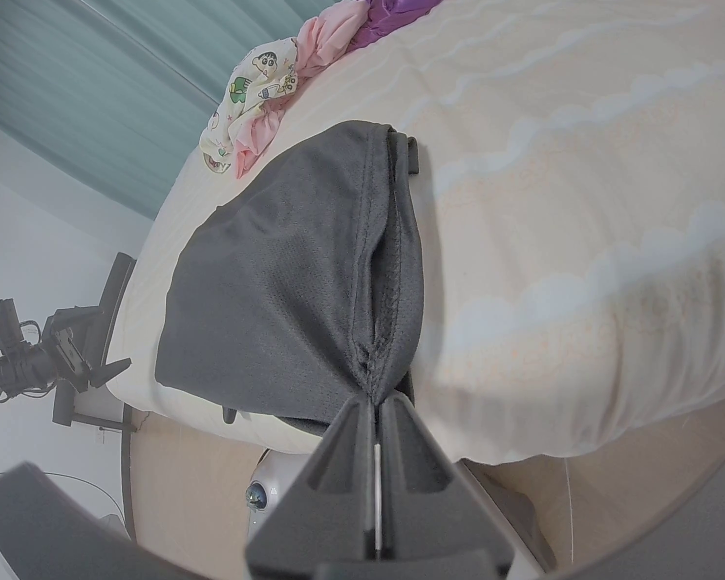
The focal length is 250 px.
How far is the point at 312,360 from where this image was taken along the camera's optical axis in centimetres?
11.0

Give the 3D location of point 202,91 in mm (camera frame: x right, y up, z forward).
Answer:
(-1066, 1260, 1185)

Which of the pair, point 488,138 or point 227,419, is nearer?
point 488,138

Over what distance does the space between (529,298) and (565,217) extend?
0.038 meters

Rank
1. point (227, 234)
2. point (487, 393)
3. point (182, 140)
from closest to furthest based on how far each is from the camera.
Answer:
point (487, 393) → point (227, 234) → point (182, 140)

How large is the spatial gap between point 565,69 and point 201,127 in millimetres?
2118

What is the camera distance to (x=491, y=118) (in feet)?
0.383

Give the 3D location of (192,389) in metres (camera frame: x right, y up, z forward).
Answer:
(-0.140, -0.085, 0.182)

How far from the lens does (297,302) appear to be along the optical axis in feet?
0.400

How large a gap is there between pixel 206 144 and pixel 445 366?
0.530 meters

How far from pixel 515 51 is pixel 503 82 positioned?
0.152 ft

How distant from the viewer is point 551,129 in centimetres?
9.3

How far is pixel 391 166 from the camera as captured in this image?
0.127m

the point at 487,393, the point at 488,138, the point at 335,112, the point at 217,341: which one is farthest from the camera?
the point at 335,112

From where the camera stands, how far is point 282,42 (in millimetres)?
288

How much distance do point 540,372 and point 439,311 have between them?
4.7 cm

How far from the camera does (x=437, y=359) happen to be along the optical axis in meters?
0.101

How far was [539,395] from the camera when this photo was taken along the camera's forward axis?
0.080 meters

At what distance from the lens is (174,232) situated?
544 mm

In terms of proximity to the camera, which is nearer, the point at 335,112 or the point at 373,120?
the point at 373,120

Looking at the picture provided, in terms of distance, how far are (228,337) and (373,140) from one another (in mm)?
153

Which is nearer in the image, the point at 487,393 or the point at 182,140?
the point at 487,393

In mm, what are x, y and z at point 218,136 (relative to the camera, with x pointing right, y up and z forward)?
(-243, 248, 340)
